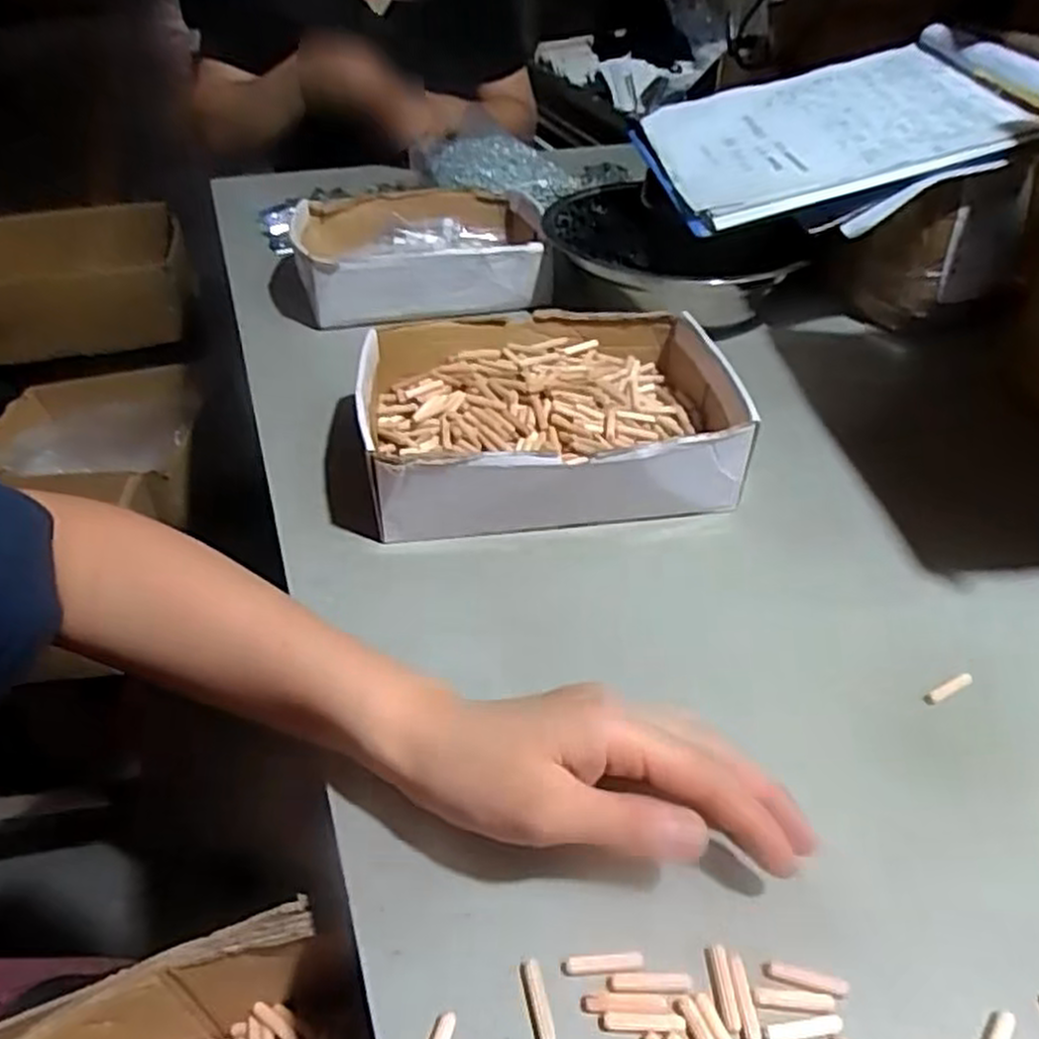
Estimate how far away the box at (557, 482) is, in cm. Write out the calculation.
Edges: (359, 434), (749, 395)
Actual size ≈ 27.4 cm
Size in the image = √((749 − 359)² + (434 − 395)²) = 392 px
Focal length ≈ 780 px
Distance = focal length × actual size / size in the image = 780 × 27.4 / 392 = 54.5 cm
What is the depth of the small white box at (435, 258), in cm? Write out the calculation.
Edges: (296, 271), (546, 247)
Actual size ≈ 25.6 cm
Size in the image = √((546 − 296)² + (271 − 247)²) = 251 px
Distance = focal length × actual size / size in the image = 780 × 25.6 / 251 = 79.6 cm
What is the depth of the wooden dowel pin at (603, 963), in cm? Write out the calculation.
Edges: (562, 967), (644, 960)
Actual size ≈ 3.2 cm
Size in the image = √((644 − 562)² + (967 − 960)²) = 82 px
Distance = focal length × actual size / size in the image = 780 × 3.2 / 82 = 30.4 cm
